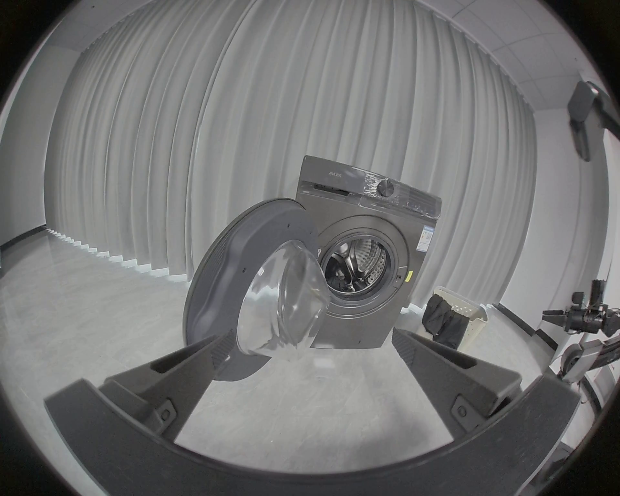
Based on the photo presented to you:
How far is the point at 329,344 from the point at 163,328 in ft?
2.825

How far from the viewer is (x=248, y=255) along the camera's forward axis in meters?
0.240

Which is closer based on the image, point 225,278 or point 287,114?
point 225,278

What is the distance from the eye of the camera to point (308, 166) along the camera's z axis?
50.7 cm

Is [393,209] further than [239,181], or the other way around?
[239,181]

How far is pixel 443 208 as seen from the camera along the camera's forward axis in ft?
3.245

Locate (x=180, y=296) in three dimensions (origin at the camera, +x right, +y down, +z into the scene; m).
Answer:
(-0.827, 0.313, 0.885)

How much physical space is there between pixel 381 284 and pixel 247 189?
2.776 ft

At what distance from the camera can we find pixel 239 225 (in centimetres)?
23.3

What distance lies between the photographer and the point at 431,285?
118.9 centimetres

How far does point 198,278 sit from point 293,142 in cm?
92.9

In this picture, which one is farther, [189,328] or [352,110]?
[352,110]

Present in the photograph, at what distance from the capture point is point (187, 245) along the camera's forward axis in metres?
0.927

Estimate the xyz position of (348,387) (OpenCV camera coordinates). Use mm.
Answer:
(171, 613, 595)

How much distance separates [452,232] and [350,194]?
3.572ft

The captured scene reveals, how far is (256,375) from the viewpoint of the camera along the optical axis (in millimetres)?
581

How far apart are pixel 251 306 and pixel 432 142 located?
4.435ft

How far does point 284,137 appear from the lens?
0.834m

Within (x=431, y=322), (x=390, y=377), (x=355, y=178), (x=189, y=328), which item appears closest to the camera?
(x=189, y=328)

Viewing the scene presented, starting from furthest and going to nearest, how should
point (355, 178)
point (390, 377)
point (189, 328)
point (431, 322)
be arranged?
1. point (431, 322)
2. point (390, 377)
3. point (355, 178)
4. point (189, 328)

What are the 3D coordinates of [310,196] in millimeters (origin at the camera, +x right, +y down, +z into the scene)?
(4, -170, 539)

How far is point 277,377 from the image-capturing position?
1.949 ft

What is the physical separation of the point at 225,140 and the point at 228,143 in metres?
0.024
